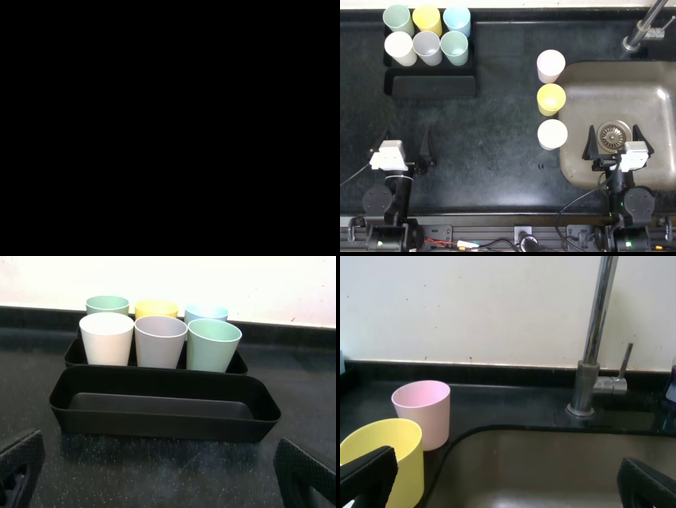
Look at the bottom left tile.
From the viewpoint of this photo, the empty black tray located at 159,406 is 33.2 cm away.
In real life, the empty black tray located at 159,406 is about 26.2 cm long.
